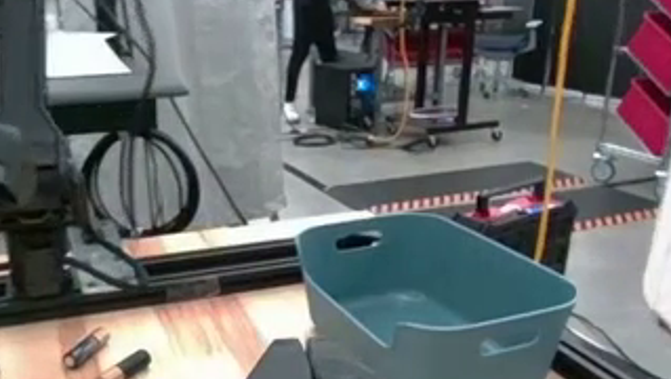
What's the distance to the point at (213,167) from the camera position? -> It's 235.2 cm away.
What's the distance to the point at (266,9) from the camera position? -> It's 225.3 cm away.
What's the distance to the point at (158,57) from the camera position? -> It's 217.3 cm away.
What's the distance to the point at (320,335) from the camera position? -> It's 56.8 cm away.
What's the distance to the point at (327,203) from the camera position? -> It's 359.0 cm away.
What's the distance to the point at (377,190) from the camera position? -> It's 381.5 cm away.
